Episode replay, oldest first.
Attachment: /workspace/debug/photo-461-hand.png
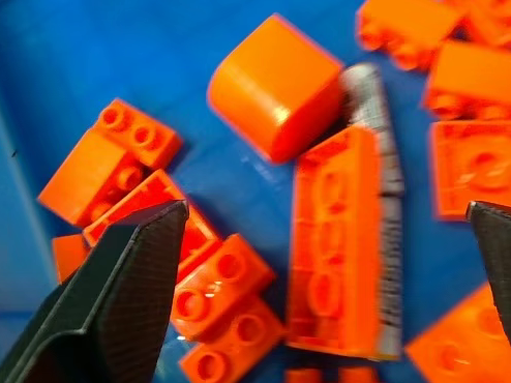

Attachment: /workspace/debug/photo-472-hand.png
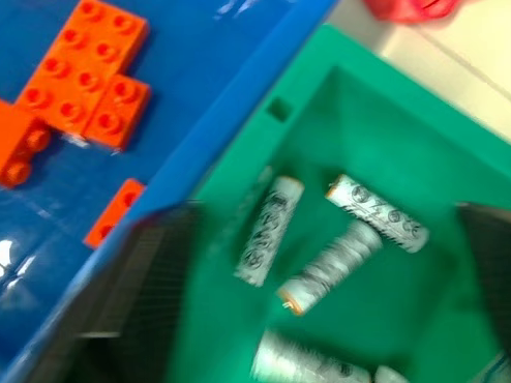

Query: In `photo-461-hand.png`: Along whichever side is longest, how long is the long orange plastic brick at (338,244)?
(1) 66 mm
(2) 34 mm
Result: 1
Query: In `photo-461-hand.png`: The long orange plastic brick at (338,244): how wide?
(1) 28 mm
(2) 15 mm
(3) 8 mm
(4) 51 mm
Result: 1
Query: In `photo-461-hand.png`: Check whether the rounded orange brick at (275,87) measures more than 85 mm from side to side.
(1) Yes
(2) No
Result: 2
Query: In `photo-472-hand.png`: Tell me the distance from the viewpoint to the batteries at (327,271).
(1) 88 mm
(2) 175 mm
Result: 2
